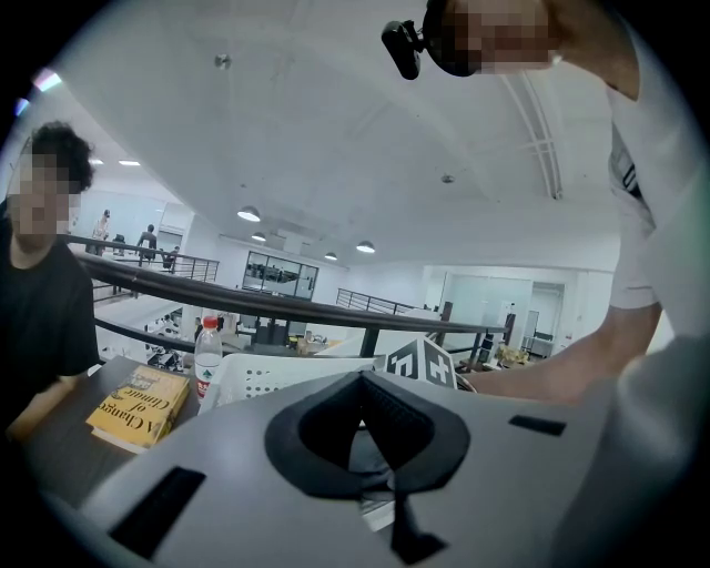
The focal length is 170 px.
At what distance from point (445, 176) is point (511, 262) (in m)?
2.446

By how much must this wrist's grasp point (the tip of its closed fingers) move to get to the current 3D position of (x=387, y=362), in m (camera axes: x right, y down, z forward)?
(0.032, 0.042, 0.089)

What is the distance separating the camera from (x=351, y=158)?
8.160ft

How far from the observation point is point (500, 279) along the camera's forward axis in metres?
3.707

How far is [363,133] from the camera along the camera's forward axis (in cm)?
198.6

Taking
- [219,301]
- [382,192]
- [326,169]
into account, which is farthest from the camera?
[382,192]

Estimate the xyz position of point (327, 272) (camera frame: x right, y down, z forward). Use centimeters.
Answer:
(-105.9, -52.9, 626.1)

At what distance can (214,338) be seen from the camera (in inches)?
11.27

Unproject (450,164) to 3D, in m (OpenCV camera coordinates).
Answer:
(1.516, -1.945, 2.124)

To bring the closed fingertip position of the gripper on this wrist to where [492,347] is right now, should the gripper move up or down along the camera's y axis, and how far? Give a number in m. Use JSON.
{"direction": "down", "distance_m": 0.442}

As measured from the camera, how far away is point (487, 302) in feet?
12.648

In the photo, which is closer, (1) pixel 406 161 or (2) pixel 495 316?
(1) pixel 406 161

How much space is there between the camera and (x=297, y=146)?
2318 millimetres

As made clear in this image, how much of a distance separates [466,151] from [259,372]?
3181 millimetres

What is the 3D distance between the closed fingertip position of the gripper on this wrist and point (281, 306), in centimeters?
51.9

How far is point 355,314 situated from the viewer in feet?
2.324

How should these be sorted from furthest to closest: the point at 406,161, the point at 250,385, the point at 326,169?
1. the point at 326,169
2. the point at 406,161
3. the point at 250,385

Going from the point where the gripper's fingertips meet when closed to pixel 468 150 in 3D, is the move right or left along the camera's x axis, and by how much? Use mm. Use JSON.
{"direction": "right", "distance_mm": 1630}

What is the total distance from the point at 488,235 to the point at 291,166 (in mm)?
4456

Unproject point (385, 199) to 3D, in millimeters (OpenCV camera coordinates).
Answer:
(644, -1902, 3385)

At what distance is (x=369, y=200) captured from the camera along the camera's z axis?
353.1cm

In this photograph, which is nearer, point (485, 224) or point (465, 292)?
point (485, 224)

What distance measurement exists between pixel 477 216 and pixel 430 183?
4.468 ft

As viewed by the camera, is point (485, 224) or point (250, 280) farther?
point (250, 280)

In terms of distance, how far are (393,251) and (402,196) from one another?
2.201m

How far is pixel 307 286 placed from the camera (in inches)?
237.32

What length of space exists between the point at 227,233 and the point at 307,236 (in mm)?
3100
